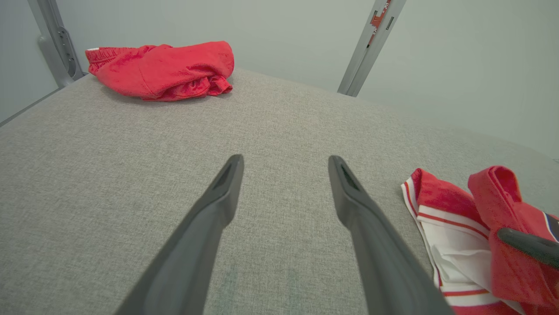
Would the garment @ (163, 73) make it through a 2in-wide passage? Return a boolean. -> false
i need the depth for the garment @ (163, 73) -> 273mm
